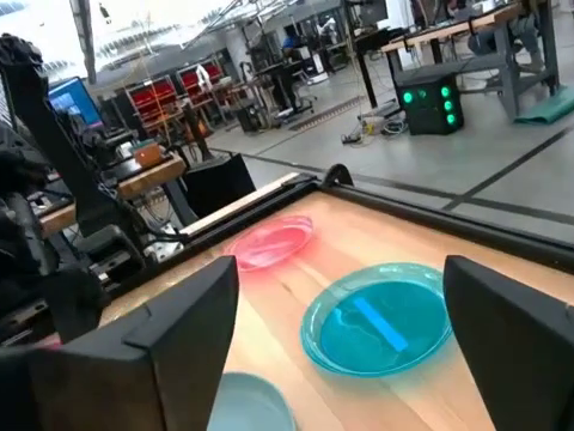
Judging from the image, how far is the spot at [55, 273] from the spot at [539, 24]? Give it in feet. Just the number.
13.1
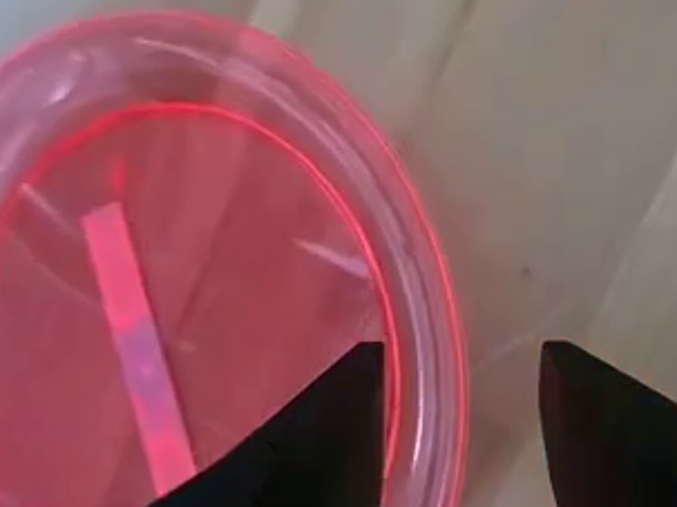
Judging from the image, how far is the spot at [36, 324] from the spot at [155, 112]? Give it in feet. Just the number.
0.2
